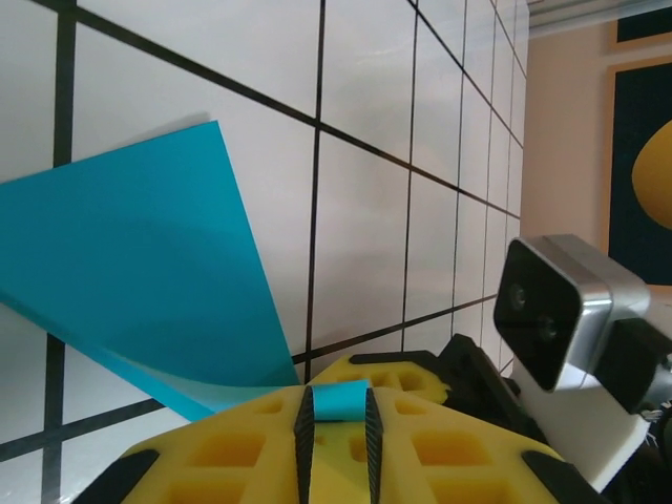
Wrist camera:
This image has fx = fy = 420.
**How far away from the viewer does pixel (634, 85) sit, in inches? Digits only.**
23

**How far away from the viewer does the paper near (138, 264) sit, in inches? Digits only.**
4

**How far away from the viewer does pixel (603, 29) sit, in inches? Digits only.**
24

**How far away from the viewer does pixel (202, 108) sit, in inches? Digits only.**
5

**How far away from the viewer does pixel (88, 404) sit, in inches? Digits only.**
4

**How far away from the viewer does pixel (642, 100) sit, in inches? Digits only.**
23

